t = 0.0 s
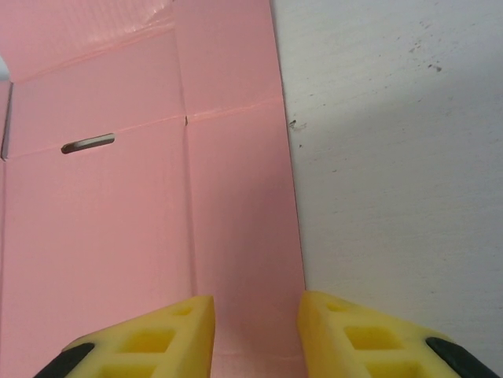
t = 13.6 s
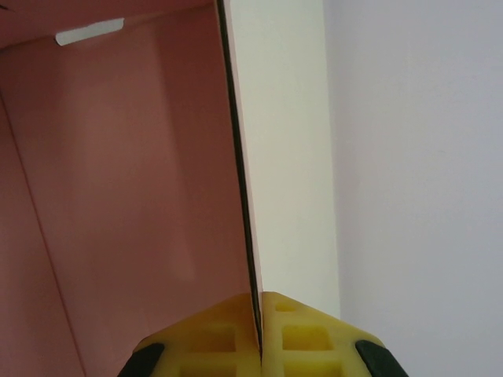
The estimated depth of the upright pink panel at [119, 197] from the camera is 13.7cm.
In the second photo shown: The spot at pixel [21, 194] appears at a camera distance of 12.4cm.
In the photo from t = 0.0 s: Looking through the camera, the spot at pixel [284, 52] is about 9.9cm away.
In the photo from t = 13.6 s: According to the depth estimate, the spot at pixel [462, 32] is 38.9cm from the camera.
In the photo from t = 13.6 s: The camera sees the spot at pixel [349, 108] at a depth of 48.8cm.
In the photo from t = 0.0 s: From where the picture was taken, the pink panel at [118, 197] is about 11.3cm away.
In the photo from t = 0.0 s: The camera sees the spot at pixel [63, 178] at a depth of 12.5cm.
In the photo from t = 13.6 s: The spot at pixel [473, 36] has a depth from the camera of 38.4cm.
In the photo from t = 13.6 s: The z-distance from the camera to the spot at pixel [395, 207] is 49.4cm.
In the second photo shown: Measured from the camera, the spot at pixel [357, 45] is 45.5cm away.
